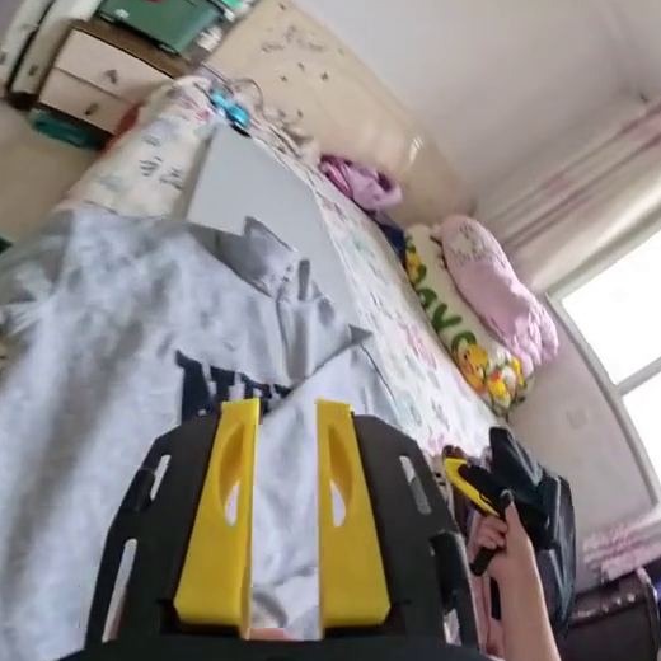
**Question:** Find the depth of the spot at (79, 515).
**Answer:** 7.1 inches.

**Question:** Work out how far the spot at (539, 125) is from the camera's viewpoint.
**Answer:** 84.0 inches.

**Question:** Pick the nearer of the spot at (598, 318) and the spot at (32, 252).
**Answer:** The spot at (32, 252).

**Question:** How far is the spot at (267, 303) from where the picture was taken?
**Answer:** 22.5 inches.

